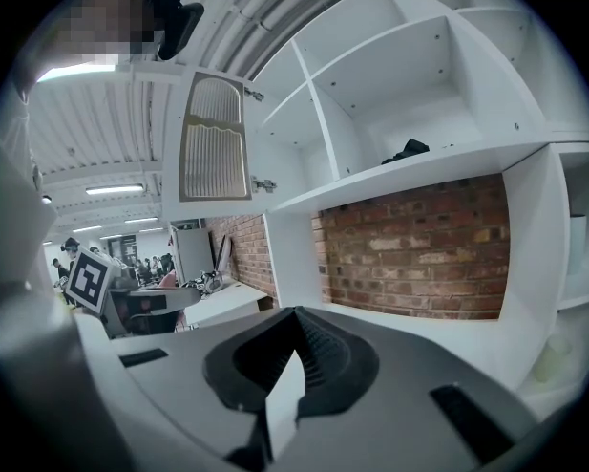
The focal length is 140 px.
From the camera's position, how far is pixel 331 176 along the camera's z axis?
54.6cm

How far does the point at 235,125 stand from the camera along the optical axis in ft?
1.396

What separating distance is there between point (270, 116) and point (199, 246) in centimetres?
220.1

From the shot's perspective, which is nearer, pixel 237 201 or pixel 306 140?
pixel 237 201

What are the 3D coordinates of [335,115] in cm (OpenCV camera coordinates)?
(11.5, -33.8, 33.0)

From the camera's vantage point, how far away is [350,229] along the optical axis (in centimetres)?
59.0

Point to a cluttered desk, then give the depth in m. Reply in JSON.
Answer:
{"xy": [229, 303], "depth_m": 1.011}

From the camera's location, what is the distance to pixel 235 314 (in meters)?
0.929

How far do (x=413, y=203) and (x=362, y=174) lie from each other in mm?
321

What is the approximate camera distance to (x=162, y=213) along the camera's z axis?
284 mm

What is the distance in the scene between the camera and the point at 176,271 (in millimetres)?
2089

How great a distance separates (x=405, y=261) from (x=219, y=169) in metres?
0.698

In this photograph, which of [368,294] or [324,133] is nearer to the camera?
[324,133]

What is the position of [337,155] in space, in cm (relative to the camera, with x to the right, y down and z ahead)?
(9.4, -17.8, 28.8)

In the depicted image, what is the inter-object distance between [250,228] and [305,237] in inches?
29.06

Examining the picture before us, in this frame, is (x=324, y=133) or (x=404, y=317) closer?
(x=324, y=133)

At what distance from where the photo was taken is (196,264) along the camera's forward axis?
194.1cm

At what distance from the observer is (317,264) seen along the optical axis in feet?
2.134
